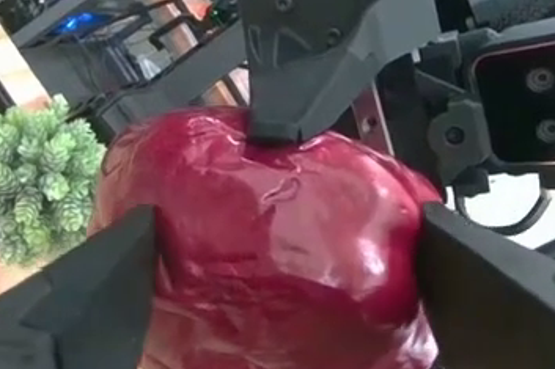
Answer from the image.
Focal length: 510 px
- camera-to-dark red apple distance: 9.2 centimetres.
